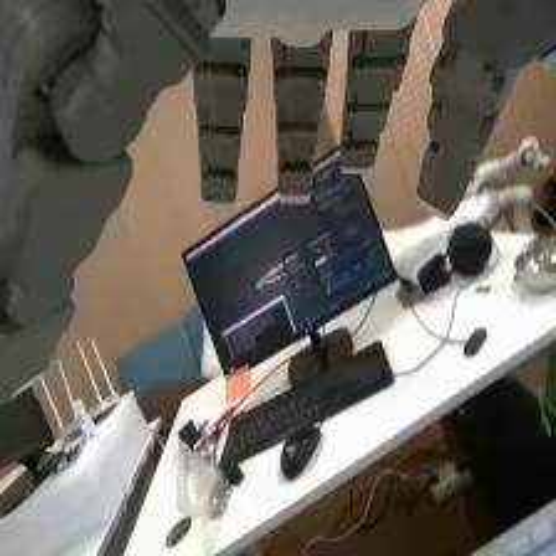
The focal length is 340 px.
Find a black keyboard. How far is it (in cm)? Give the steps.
Location: (366, 373)
Endpoints: (227, 446), (385, 362)
Size in pixels = √((385 - 227)² + (446 - 362)²) = 179 px
Actual size ≈ 42.5 cm
Distance from the camera = focal length · actual size / size in pixels = 340 · 42.5 / 179 = 80.7 cm
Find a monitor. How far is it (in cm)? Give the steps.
Location: (274, 274)
Endpoints: (203, 315), (372, 215)
Size in pixels = √((372 - 203)² + (315 - 215)²) = 196 px
Actual size ≈ 53.6 cm
Distance from the camera = focal length · actual size / size in pixels = 340 · 53.6 / 196 = 93.0 cm
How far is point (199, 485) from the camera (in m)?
0.69
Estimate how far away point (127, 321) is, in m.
2.71
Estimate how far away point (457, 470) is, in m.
1.35
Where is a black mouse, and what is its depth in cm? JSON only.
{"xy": [299, 450], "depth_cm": 67.4}
